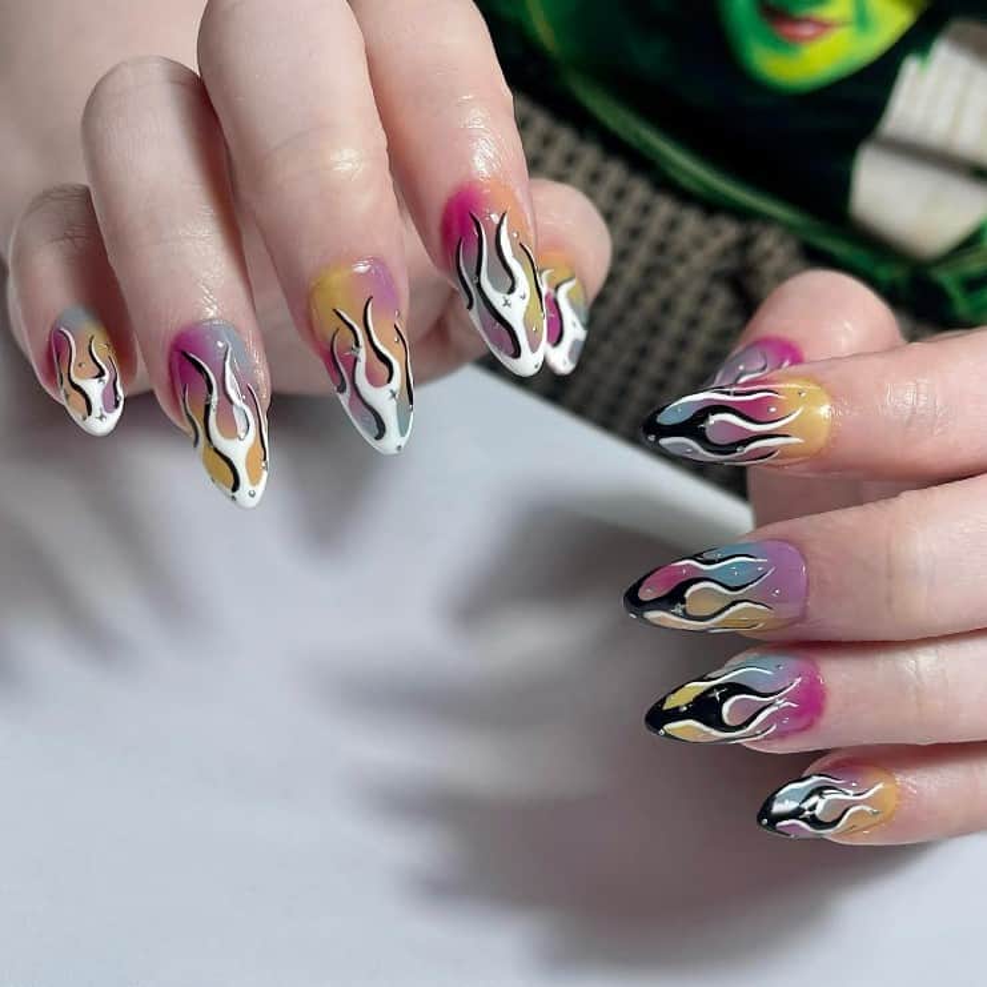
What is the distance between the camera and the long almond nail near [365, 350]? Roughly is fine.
~17 centimeters

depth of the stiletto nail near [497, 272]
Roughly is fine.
~18 centimeters

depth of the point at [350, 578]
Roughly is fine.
~22 centimeters

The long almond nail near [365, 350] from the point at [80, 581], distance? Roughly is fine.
~6 centimeters

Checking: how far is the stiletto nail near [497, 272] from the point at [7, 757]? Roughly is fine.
~8 centimeters

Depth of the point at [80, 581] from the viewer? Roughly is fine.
~21 centimeters

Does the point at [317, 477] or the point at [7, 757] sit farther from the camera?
The point at [317, 477]

